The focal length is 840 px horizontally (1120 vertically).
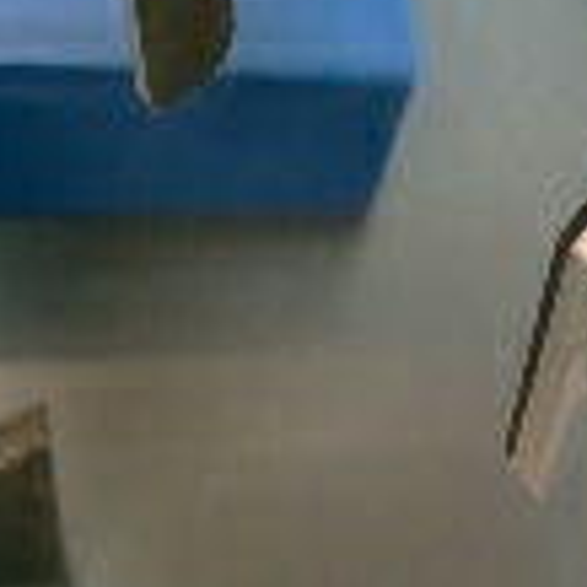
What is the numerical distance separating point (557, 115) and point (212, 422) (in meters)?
0.155

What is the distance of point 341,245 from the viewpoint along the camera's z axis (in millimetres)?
264

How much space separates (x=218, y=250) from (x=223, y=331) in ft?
0.067

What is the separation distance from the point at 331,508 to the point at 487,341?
6.8 cm

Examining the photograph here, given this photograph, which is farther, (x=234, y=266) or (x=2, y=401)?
(x=234, y=266)

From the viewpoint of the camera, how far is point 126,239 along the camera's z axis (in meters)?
0.250

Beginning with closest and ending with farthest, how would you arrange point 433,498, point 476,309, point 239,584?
1. point 239,584
2. point 433,498
3. point 476,309

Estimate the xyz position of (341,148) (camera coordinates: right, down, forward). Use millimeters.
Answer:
(14, -31, 245)

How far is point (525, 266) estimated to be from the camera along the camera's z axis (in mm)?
275

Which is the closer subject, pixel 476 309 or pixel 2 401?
pixel 2 401

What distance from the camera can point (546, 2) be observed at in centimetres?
32.3

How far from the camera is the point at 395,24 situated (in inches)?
9.20

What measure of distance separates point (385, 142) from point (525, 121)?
7.8cm

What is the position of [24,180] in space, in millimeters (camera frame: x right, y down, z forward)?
(-74, -23, 234)

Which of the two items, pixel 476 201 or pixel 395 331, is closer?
pixel 395 331

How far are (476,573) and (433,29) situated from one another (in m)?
0.149

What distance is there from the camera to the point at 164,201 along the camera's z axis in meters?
0.251

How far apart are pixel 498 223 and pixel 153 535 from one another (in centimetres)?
13.7

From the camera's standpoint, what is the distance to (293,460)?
0.234m

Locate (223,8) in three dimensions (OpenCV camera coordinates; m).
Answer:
(-0.012, -0.038, 0.155)

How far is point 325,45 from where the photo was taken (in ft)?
0.742

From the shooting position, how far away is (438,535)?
23.4 centimetres

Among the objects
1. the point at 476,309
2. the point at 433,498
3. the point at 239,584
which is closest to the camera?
the point at 239,584
